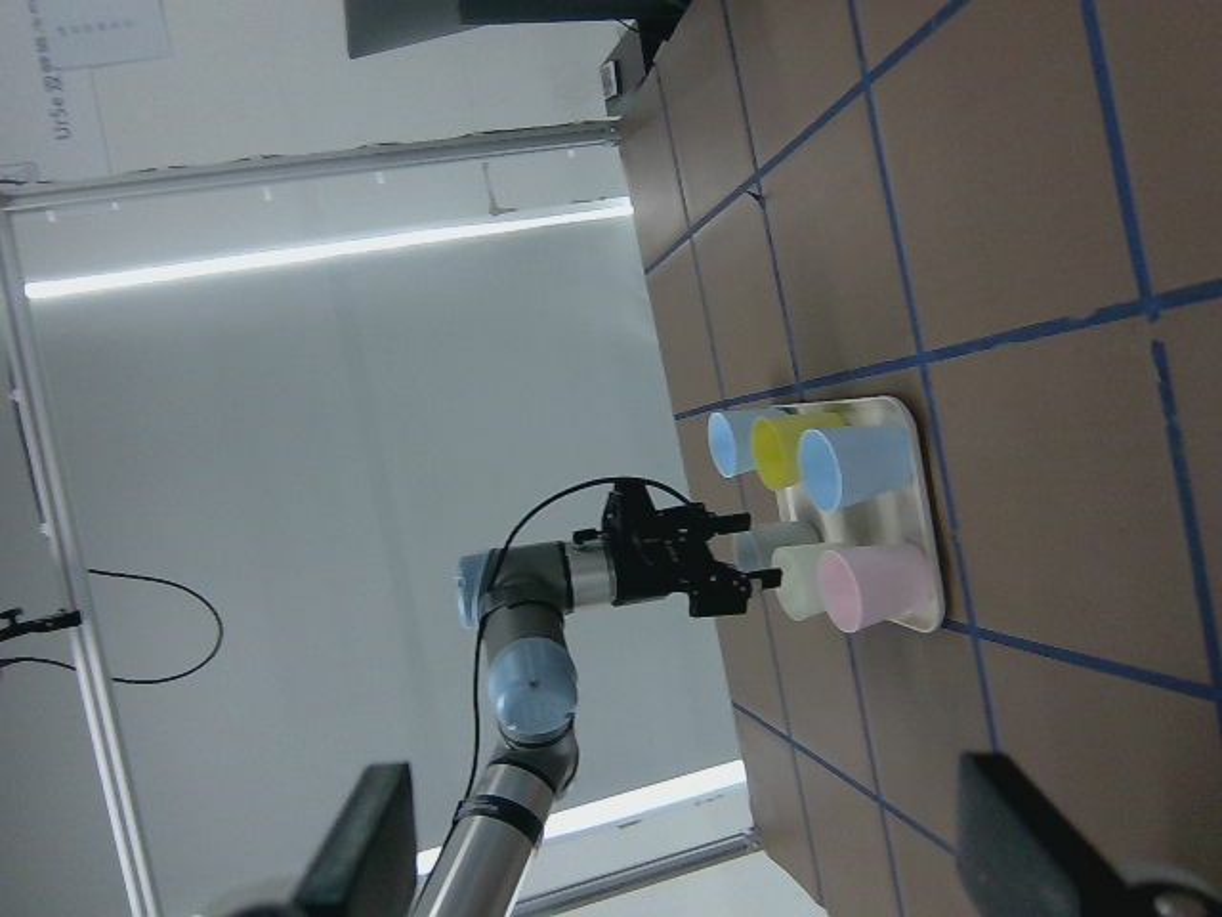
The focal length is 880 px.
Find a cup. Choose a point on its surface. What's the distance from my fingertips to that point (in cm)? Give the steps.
Where the fingertips would meet: at (681, 785), depth ≈ 16.0 cm
Cup: at (850, 463), depth ≈ 76.9 cm
Forward = object depth - fingertip depth = 76.9 - 16.0 = 60.9 cm
Right of the fingertips ≈ 18.8 cm
Down from the fingertips ≈ -5.1 cm
Distance = √(forward² + right² + down²) = √(60.9² + 18.8² + (-5.1)²) = 63.9 cm
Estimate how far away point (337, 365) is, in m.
1.55
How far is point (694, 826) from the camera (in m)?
1.64
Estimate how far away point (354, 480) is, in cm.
156.3
